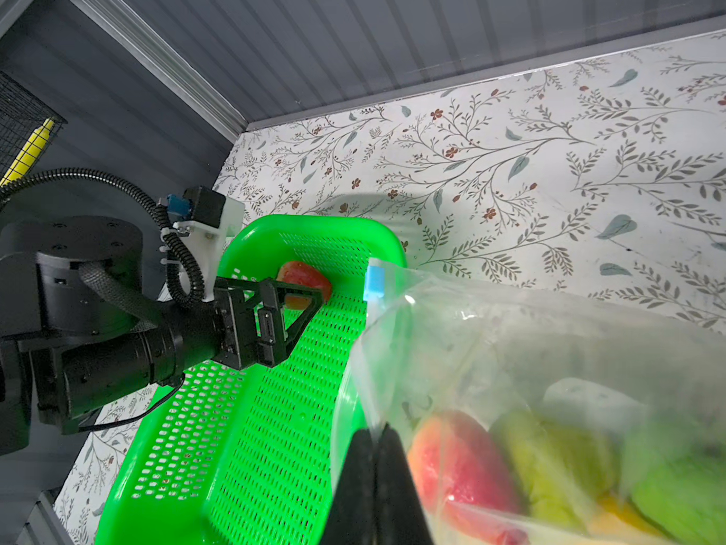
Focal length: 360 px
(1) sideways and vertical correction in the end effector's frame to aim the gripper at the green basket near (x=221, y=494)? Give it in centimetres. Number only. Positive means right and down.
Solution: -17.5, 33.2
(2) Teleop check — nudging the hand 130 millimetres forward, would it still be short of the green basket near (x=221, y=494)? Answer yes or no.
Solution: yes
